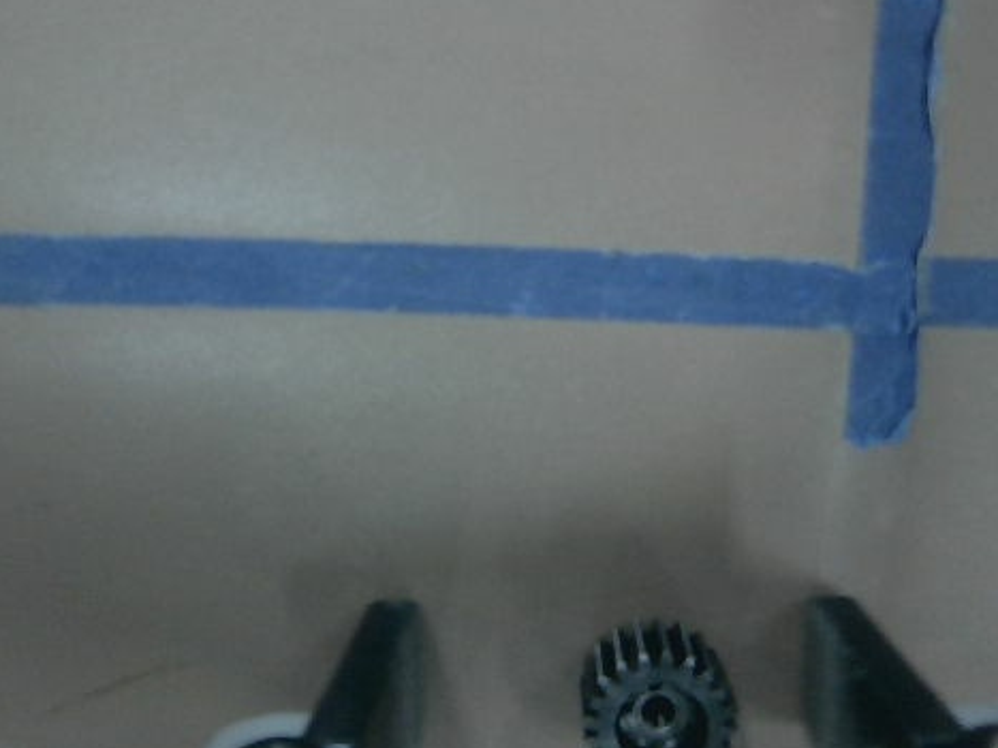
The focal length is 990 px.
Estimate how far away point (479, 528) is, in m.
0.146
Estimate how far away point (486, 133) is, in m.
0.140
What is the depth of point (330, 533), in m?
0.147
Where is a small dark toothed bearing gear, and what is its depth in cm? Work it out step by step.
Pixel: (657, 689)
Endpoints: (585, 710), (734, 699)
Apparent size = sqrt((734 - 585)^2 + (710 - 699)^2) = 149 px
Physical size: about 2.2 cm
Distance = focal length * physical size / apparent size = 990 * 2.2 / 149 = 14.6 cm
